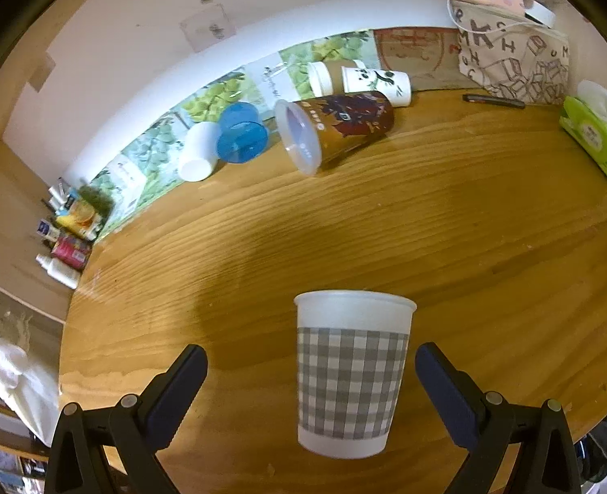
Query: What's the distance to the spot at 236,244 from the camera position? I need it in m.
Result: 0.255 meters
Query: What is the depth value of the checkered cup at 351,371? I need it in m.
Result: 0.100 meters
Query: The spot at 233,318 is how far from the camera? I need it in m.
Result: 0.210 meters
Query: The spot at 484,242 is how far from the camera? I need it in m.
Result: 0.167 meters
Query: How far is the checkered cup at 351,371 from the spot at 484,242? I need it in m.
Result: 0.156 meters
